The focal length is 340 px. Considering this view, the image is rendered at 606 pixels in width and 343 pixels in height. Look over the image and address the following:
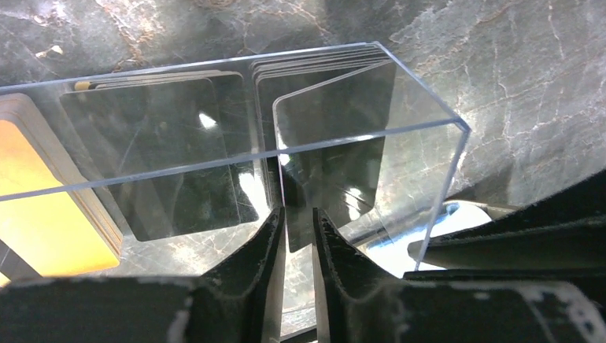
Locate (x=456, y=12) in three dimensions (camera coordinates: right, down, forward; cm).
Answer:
(6.4, -6.6, 14.2)

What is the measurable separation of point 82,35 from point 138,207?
87 mm

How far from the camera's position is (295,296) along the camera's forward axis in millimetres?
273

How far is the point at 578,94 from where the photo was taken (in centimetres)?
19.0

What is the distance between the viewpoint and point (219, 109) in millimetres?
126

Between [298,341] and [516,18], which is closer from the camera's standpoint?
[516,18]

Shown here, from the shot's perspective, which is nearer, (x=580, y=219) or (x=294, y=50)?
(x=580, y=219)

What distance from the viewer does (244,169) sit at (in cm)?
17.1

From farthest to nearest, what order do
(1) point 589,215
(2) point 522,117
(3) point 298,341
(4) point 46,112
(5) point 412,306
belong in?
(3) point 298,341 > (2) point 522,117 > (4) point 46,112 > (1) point 589,215 > (5) point 412,306

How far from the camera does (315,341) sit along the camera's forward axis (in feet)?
1.12

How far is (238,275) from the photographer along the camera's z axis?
77 mm

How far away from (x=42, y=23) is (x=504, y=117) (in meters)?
0.21

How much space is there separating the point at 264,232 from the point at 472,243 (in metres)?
0.08

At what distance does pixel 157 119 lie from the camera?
122 mm

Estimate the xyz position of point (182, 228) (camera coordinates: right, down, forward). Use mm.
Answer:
(-68, 32, 192)

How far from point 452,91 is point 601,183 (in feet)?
0.28

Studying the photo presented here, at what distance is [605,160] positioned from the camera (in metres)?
0.24

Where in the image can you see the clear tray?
(358,141)
